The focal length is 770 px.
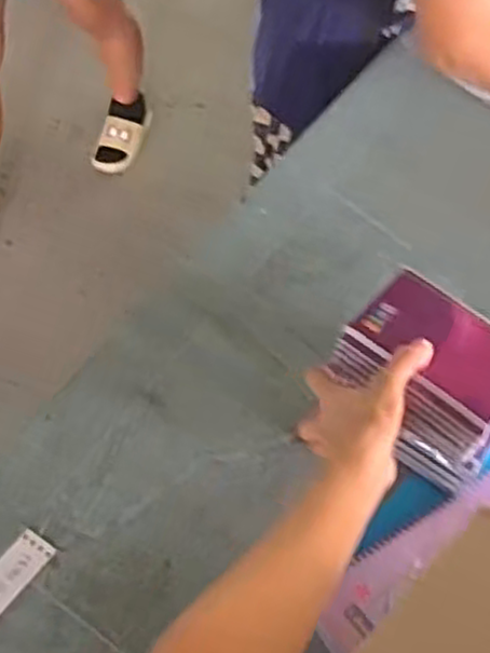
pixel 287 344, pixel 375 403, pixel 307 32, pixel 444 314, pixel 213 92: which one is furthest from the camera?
pixel 213 92

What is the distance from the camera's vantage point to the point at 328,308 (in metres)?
0.799

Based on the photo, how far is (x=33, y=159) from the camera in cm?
212.0

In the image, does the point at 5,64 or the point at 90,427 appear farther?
the point at 5,64

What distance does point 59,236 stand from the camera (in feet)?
7.341

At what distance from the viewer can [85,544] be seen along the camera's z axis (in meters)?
0.635

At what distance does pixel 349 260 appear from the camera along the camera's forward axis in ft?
2.742

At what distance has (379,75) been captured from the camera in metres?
1.004

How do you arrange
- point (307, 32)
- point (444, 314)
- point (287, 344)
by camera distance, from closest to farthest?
point (444, 314) < point (287, 344) < point (307, 32)

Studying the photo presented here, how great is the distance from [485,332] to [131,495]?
321mm

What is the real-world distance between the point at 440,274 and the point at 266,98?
457mm

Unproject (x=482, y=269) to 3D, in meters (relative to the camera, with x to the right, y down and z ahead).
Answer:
(0.234, -0.054, 0.809)

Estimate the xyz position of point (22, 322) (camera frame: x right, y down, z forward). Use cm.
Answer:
(-65.3, -1.4, 223.9)

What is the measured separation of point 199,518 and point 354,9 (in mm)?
689

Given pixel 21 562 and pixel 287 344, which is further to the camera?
pixel 287 344

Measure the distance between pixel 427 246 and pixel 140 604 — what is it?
1.541ft

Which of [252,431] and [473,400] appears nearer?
[473,400]

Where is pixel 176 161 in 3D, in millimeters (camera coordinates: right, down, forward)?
(-215, -502, 2455)

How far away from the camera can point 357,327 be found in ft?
2.079

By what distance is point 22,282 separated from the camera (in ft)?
7.252

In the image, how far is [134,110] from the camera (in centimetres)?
238.3

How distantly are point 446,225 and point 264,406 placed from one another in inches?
11.21

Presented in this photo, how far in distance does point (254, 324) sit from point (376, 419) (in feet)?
0.791
